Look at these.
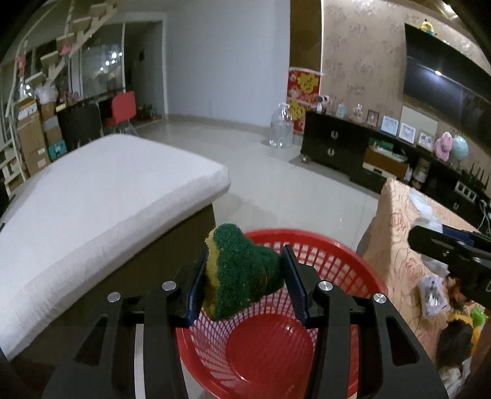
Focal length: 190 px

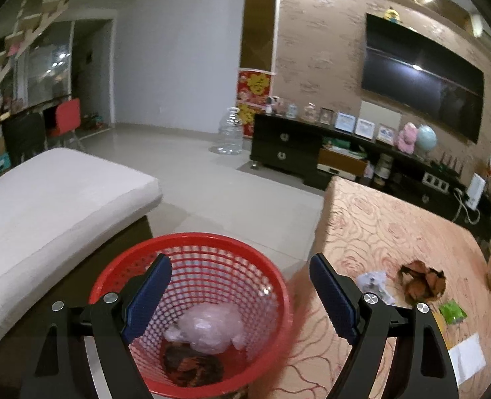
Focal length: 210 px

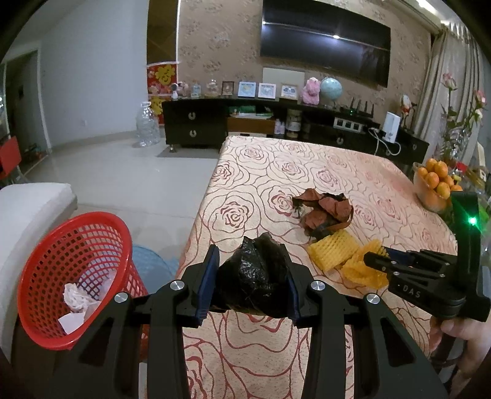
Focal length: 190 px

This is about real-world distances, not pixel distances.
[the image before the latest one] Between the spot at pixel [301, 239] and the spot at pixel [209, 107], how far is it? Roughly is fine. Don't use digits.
One hundred seventy-two centimetres

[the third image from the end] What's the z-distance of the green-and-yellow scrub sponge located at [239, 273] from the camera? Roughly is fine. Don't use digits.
Eight centimetres

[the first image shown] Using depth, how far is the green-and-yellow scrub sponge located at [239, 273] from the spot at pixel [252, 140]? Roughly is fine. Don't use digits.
One hundred ninety-four centimetres

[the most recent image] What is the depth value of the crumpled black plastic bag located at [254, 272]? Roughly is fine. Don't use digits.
Nine centimetres

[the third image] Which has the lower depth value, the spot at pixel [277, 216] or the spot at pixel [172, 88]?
The spot at pixel [277, 216]

